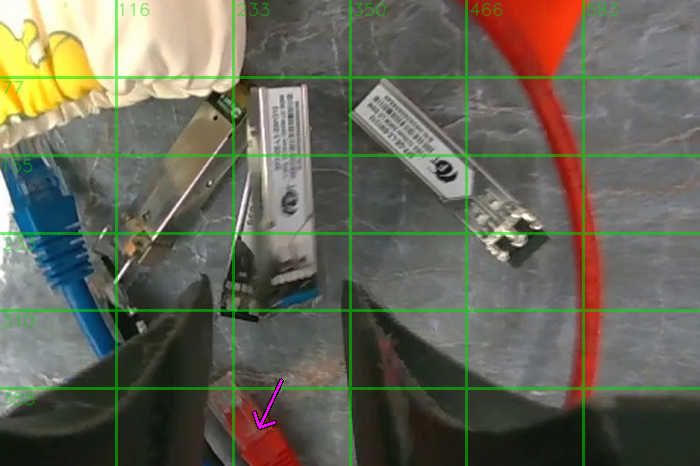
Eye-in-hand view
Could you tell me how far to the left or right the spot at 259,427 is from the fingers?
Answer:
Estimate: 0.6 centimetres left.
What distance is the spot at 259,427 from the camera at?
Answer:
Depth: 17.6 centimetres.
